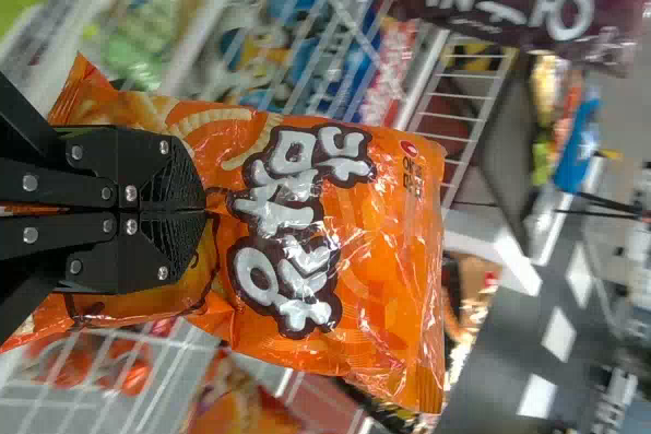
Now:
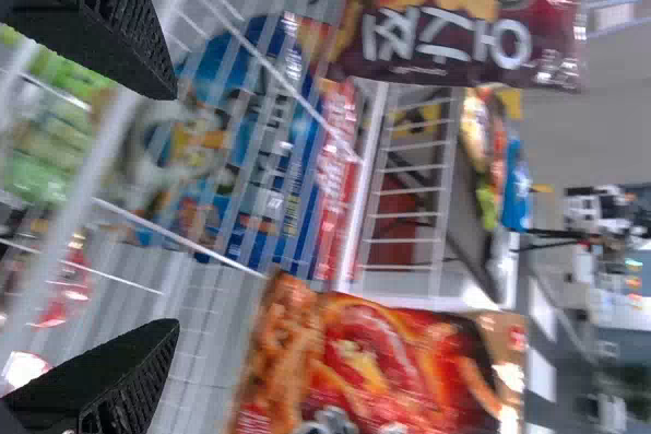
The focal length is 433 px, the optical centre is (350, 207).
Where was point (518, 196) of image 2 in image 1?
[579, 158]
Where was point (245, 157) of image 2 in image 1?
[301, 76]
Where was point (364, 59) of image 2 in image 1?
[425, 5]
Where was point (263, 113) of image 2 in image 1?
[324, 38]
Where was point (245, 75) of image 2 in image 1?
[313, 2]
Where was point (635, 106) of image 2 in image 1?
out of view
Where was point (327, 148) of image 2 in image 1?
[375, 83]
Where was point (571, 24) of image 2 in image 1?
[643, 2]
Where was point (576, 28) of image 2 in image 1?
[646, 6]
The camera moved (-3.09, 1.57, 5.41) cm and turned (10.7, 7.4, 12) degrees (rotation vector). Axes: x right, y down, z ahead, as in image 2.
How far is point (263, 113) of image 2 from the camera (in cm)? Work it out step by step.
Match in image 1: (324, 38)
Lens distortion: small
Without the rotation = (324, 38) rotated by (-10.7, -7.4, -12) degrees = (245, 137)
Shift in y = 137 - 113 = 24 px
Pixels from centre = 137 - 207 = -70 px
Depth = (focal length * move down - pixels from centre * move ahead) / shift = (433 * 1.57 - (-70) * 5.41) / 24 = (679.81 - (-378.7)) / 24 = 1058.51 / 24 = 44.1 cm
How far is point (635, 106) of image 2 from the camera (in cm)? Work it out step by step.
Match in image 1: out of view, so can't triangulate
Estimated depth ≈ 169.5 cm
